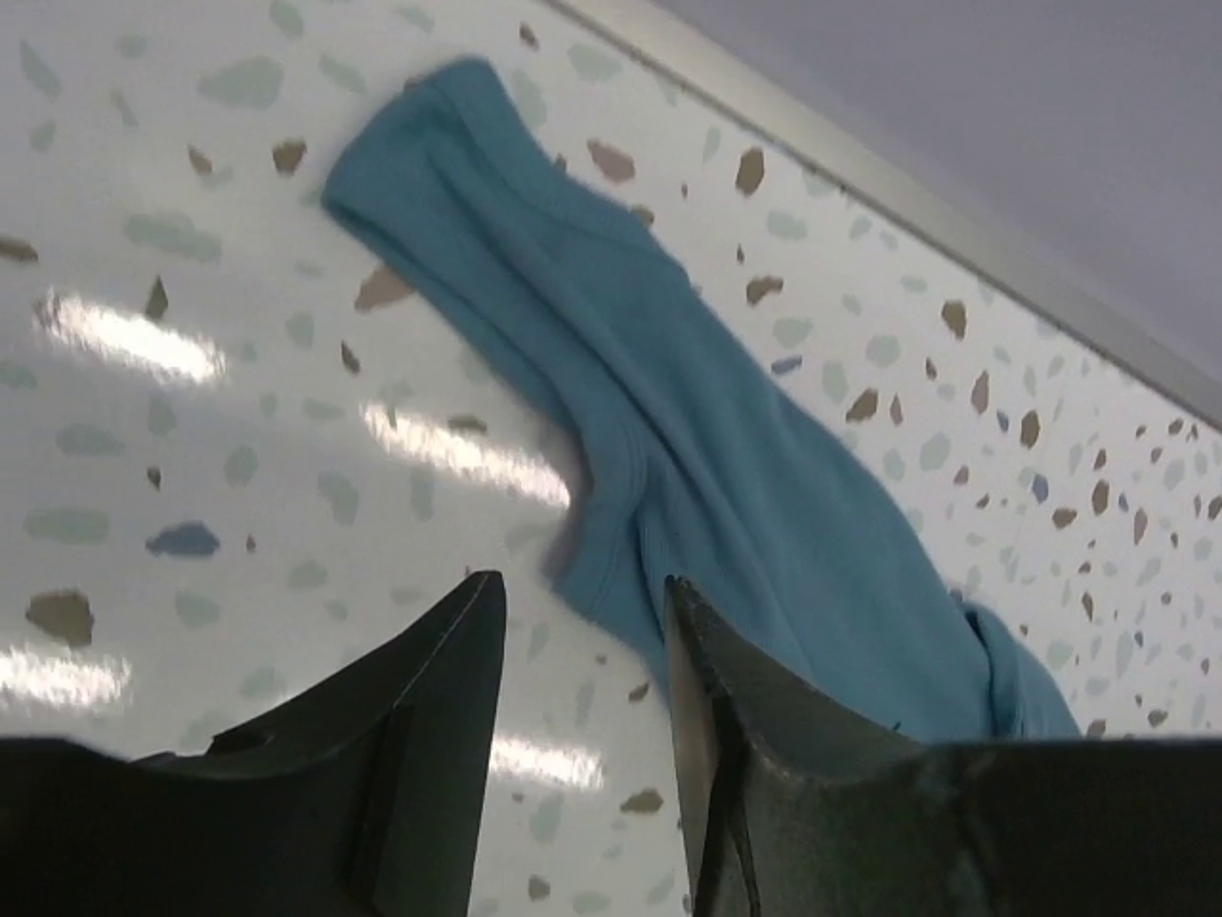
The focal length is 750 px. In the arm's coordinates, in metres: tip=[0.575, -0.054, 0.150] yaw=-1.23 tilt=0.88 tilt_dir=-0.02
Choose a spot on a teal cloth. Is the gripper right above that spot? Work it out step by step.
Teal cloth: at (728, 491)
Spot straight below the gripper: (453, 519)
Gap right in the image ≈ 0.106 m
Gap up in the image ≈ 0.008 m
Image right, in the arm's axes = (cos(yaw), sin(yaw)) = (cos(-1.23), sin(-1.23)) = (0.334, -0.942)
Image up, in the arm's axes = (-sin(yaw), cos(yaw)) = (0.942, 0.334)
Move = gap right · image right + gap up · image up = 0.106 · (0.334, -0.942) + 0.008 · (0.942, 0.334) = (0.043, -0.097) m
New position = tip + move = (0.575, -0.054) + (0.043, -0.097) = (0.618, -0.151) m
Distance to move = √(0.043² + (-0.097)²) = 0.106 m
Lined up (within 0.02 m)? 0.106 ≥ 0.02, so no
